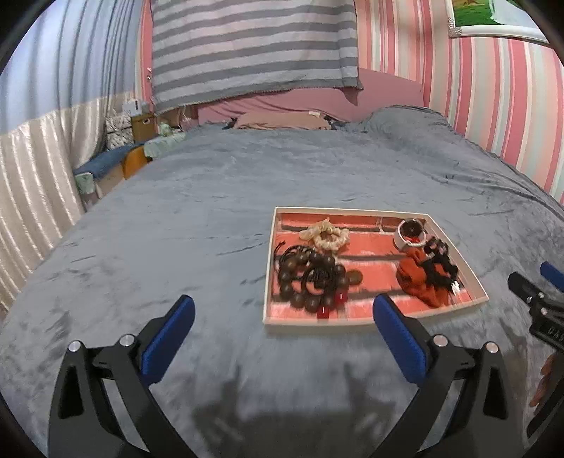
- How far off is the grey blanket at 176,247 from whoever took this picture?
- about 0.351 metres
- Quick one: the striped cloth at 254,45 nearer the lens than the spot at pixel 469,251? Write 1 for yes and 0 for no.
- 0
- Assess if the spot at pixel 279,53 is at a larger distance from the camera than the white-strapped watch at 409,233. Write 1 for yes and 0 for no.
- 1
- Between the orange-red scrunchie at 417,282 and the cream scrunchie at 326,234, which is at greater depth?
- the cream scrunchie
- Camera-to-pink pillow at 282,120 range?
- about 1.412 metres
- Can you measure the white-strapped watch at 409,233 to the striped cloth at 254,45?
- about 1.729 metres
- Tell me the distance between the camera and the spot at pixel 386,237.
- about 0.382 metres
